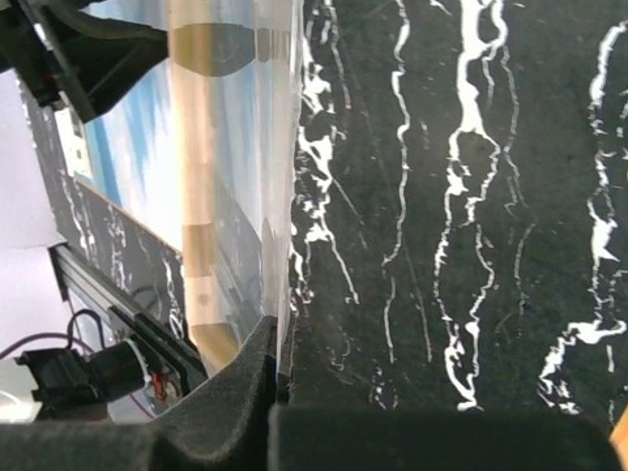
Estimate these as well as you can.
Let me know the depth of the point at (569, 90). About 0.199m.
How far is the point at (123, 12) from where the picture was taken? About 0.435m.
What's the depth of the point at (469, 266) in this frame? About 0.256m.
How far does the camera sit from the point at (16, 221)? About 0.835m.
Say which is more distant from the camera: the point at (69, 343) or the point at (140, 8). The point at (69, 343).
